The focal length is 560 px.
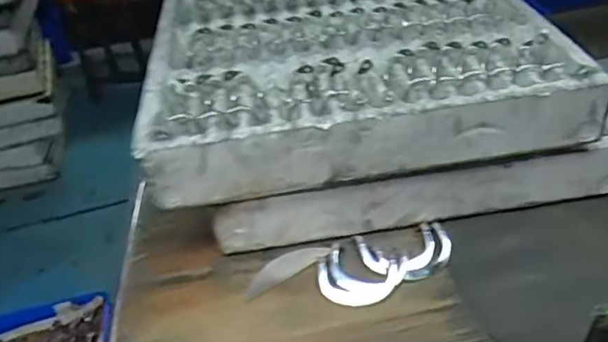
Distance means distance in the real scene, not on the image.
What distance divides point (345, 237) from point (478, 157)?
0.197 metres

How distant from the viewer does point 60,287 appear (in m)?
1.887

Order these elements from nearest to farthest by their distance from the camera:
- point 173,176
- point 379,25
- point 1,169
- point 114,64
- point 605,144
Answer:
1. point 173,176
2. point 605,144
3. point 379,25
4. point 1,169
5. point 114,64

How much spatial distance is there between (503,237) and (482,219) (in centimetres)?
3.6

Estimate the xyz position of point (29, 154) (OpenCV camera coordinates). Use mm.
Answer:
(-1010, -62, 2169)

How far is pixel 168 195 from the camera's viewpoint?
631mm

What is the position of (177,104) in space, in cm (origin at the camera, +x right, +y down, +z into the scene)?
(-15.7, -8.4, 71.6)

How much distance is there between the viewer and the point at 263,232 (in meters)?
0.704

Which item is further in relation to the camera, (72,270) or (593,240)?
(72,270)

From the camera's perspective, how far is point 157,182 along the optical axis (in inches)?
24.32

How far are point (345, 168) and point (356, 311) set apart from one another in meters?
0.163

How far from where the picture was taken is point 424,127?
0.614m

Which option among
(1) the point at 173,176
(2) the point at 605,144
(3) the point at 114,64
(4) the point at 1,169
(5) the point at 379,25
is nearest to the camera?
(1) the point at 173,176

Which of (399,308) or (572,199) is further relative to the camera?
(572,199)

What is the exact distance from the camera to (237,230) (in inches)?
27.31

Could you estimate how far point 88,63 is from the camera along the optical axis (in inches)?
104.74

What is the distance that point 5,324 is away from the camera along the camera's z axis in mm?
1460

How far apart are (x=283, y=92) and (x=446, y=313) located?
35.2cm

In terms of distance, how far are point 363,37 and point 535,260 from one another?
1.236ft

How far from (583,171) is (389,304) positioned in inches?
12.55

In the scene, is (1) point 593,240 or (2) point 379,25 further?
(2) point 379,25

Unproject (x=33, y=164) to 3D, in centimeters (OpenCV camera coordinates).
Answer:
(-101.5, -2.7, 220.8)

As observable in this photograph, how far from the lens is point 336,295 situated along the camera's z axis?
655 mm
